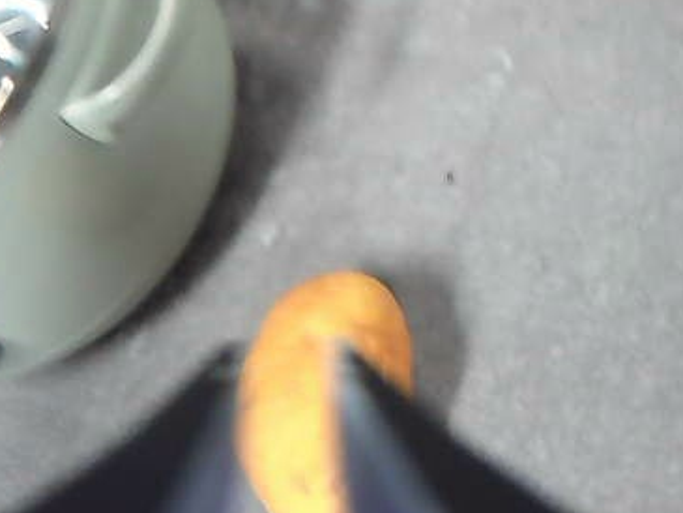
1. Camera-to-spot at (322, 440) range? Report lengths in cm. Tell me briefly.
About 26.2 centimetres from the camera.
2. From where this photo was taken, how far away is the spot at (83, 146)? Report lengths in cm. Tell me briefly.
It's 30.2 centimetres away.
3. In this picture, how far from the camera is the spot at (234, 272)? Report lengths in cm. Tell me briefly.
It's 38.6 centimetres away.
4. What's the distance to the spot at (87, 118) from the camera position? Report lengths in cm. Tell me briefly.
Its depth is about 29.1 centimetres.
5. Give me the depth of the spot at (64, 152). Report lengths in cm. Tell me briefly.
Looks like 29.7 centimetres.
6. If I'm looking through this camera, how far away is the spot at (130, 176)? Report lengths in cm. Tell me briefly.
It's roughly 32.6 centimetres from the lens.
7. Give the depth of the spot at (682, 489) relative to the camera. Report lengths in cm. Tell me briefly.
29.1 centimetres.
8. Let me check the distance from the spot at (83, 146) to the spot at (322, 440). Report lengths in cm. Tell me briefly.
Somewhere around 13.6 centimetres.
